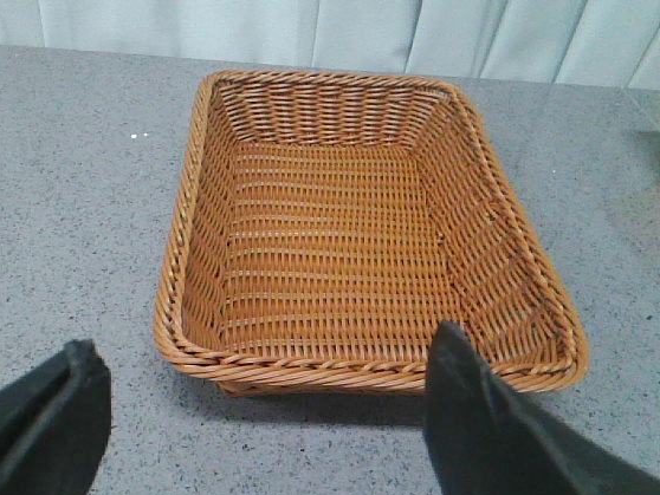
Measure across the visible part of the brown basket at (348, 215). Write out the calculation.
Actual size ≈ 23.9 cm
Edges: (172, 232), (532, 232)
Size in pixels = 532 − 172 = 360 px
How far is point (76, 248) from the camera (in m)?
0.441
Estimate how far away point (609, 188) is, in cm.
55.6
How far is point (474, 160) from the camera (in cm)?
46.3
